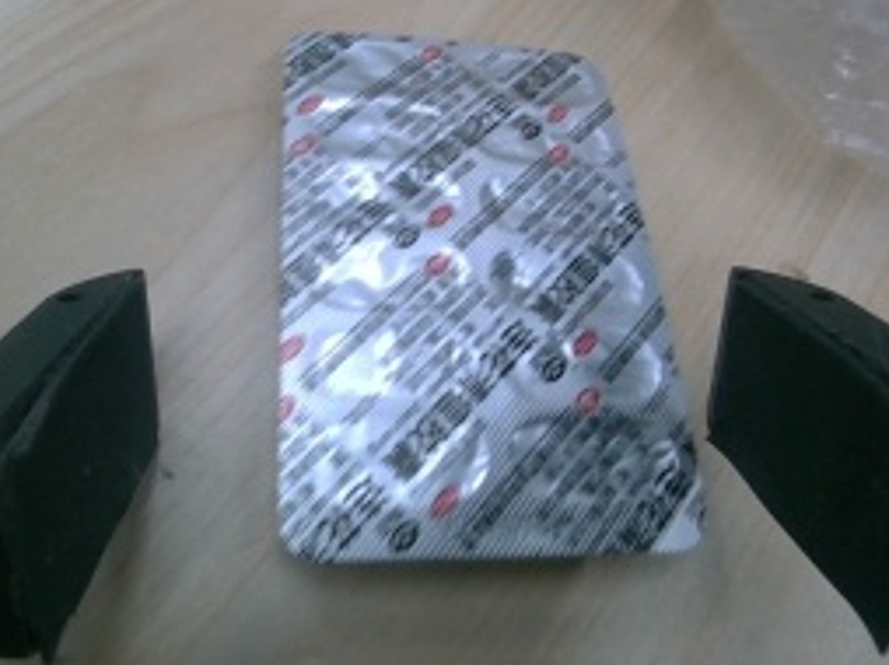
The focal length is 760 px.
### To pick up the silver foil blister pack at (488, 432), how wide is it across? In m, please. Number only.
0.056

